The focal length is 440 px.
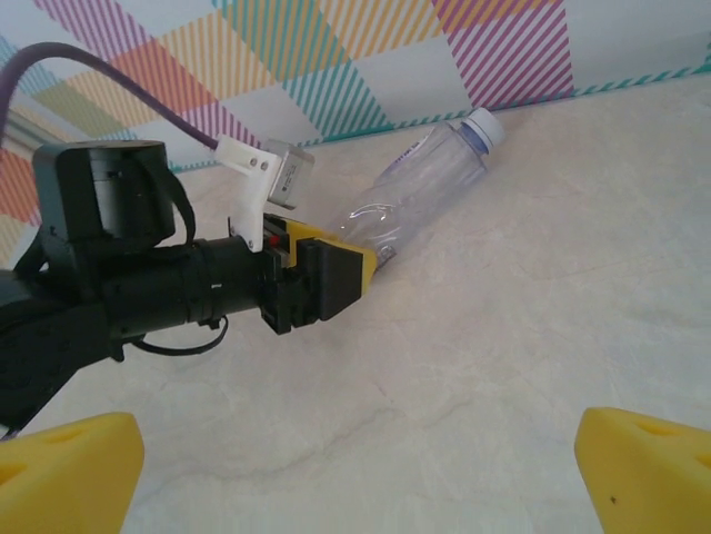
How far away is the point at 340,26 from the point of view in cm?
36.3

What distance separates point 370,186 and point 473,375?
206mm

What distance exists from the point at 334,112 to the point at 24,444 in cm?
43.9

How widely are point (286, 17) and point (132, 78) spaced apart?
21.9 centimetres

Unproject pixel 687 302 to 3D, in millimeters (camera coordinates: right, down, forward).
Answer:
(208, 21, 267)

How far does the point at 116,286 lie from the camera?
0.838ft

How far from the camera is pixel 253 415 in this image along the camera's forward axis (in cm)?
39.3

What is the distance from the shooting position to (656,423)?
0.081 m

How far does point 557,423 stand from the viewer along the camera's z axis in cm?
27.6

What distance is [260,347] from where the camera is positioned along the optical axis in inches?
16.55

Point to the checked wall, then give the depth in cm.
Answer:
[367,66], 39.7 cm

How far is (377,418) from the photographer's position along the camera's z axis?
33.6 cm

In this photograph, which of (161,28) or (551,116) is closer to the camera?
(551,116)

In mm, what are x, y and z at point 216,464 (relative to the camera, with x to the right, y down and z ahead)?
(-121, 177, 392)

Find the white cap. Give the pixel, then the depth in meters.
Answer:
[486,126], 0.358 meters

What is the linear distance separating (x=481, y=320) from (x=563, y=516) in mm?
131

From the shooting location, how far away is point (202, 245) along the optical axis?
0.978ft

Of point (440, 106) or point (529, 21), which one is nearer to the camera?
point (529, 21)

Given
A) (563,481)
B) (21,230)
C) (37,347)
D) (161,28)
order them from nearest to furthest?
(37,347) → (563,481) → (161,28) → (21,230)
